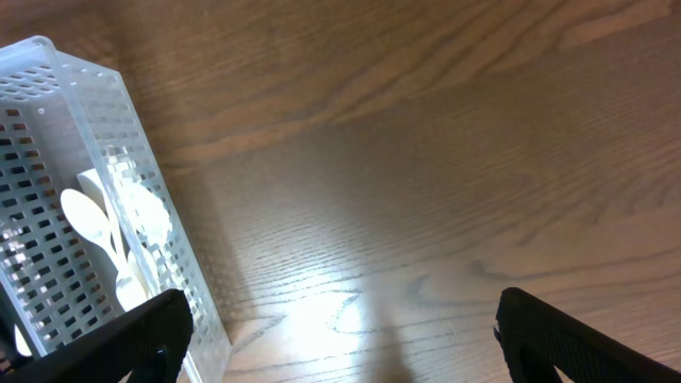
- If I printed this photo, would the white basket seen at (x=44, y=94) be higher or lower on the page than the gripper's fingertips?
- Higher
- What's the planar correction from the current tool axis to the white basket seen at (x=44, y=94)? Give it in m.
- Left 0.285 metres and up 0.018 metres
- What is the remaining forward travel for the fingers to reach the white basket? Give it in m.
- Approx. 0.264 metres
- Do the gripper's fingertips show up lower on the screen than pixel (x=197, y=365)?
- No
